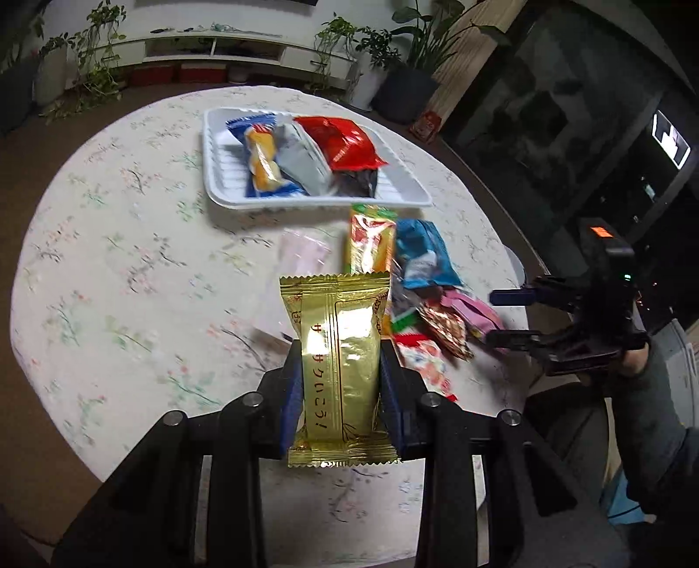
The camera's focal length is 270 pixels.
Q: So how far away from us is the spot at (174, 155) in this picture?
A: That's 25.6 centimetres.
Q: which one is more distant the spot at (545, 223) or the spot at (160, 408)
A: It would be the spot at (545, 223).
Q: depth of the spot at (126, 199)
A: About 19.9 centimetres.
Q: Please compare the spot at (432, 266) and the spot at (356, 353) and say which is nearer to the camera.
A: It looks like the spot at (356, 353) is nearer.
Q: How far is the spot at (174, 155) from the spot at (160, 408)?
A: Around 28.0 centimetres.
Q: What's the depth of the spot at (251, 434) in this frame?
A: Looks like 6.4 centimetres.
